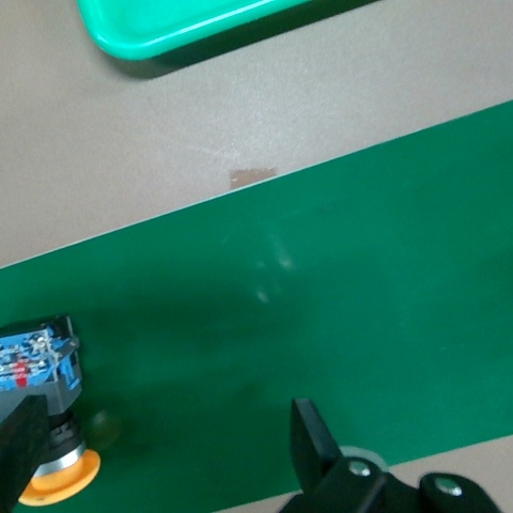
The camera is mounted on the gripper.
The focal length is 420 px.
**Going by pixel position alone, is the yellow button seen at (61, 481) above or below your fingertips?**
below

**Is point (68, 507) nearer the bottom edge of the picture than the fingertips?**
yes

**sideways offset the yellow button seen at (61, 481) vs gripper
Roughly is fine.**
0.05 m to the left

